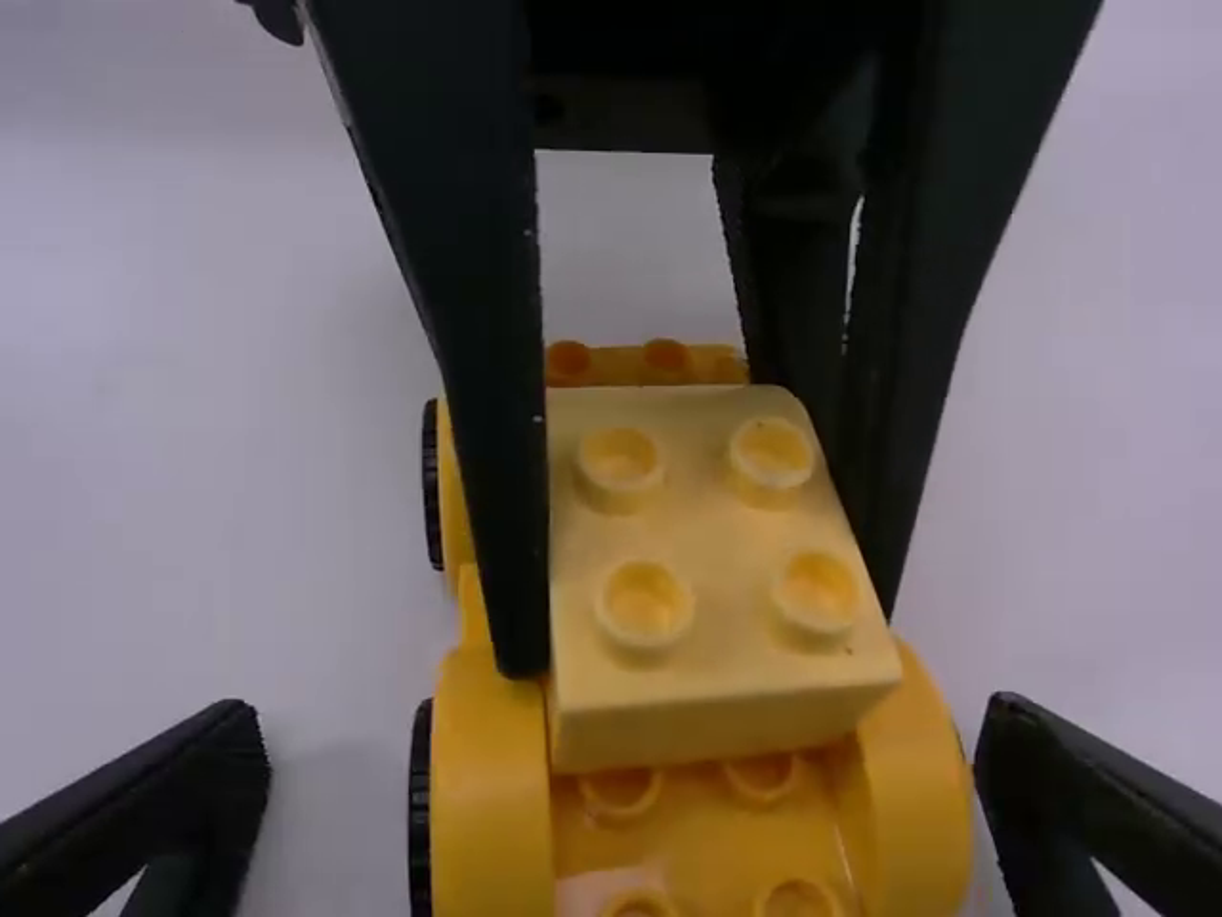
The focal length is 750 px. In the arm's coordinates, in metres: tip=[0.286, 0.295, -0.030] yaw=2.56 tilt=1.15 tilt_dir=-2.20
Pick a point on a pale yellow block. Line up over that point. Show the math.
Pale yellow block: pixel (716, 554)
Spot straight below the gripper: (618, 742)
Error right in the image ≈ 0.007 m
Error up in the image ≈ 0.008 m
Image right, in the arm's axes = (cos(yaw), sin(yaw)) = (cos(2.56), sin(2.56)) = (-0.836, 0.549)
Image up, in the arm's axes = (-sin(yaw), cos(yaw)) = (-0.549, -0.836)
Move = error right × image right + error up × image up = 0.007 × (-0.836, 0.549) + 0.008 × (-0.549, -0.836) = (-0.010, -0.003) m
Goal = tip + move = (0.286, 0.295) + (-0.010, -0.003) = (0.276, 0.292) m
Distance to move = √((-0.010)² + (-0.003)²) = 0.010 m
Lined up before moving (within 0.02 m)? 0.010 < 0.02, so yes
